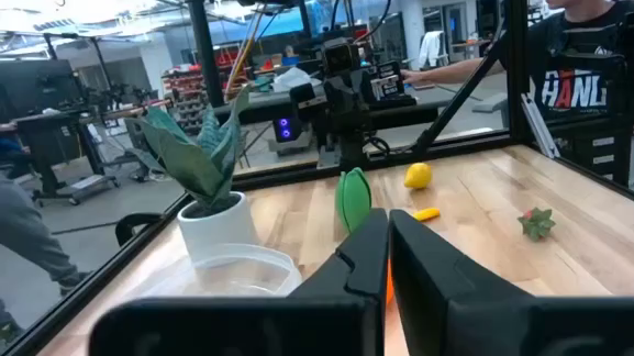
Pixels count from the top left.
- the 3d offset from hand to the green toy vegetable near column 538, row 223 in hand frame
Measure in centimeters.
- Move 20.6 cm right, 15.6 cm down and 27.1 cm forward.
